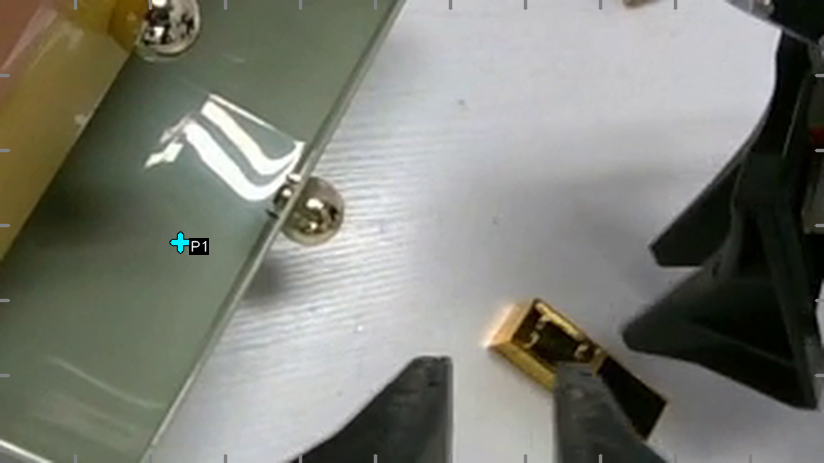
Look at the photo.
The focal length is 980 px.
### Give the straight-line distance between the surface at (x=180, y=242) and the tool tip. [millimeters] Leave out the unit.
172

